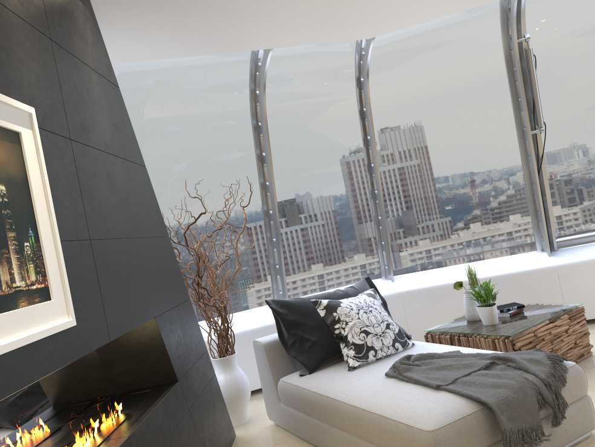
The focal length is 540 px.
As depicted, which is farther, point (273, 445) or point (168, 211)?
point (168, 211)

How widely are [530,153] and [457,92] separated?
939mm

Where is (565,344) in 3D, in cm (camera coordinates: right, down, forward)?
(207, 94, 414)

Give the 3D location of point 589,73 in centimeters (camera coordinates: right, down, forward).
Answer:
(283, -145, 517)

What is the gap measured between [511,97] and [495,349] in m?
2.68

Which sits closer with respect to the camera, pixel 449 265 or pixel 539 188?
pixel 539 188

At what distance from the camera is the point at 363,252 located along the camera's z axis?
6.06 metres

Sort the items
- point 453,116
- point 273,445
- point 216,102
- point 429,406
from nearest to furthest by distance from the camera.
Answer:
point 429,406 < point 273,445 < point 216,102 < point 453,116

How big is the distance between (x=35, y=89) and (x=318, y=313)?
2603mm

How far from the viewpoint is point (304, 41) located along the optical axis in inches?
164

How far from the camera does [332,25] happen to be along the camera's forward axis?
3.95m

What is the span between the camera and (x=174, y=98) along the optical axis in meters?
4.97

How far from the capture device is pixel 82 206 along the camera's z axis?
225 cm

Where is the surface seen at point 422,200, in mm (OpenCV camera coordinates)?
(1368, -249, 5868)

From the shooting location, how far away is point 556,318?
4128mm

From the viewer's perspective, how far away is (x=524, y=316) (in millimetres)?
4305

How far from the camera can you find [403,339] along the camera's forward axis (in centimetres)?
393

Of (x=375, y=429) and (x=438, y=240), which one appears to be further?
(x=438, y=240)

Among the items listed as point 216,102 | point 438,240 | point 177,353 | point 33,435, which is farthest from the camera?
point 438,240

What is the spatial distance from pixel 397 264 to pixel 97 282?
439cm

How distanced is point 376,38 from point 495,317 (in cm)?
283

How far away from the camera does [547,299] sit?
5305 millimetres

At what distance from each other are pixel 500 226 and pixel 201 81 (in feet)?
11.4
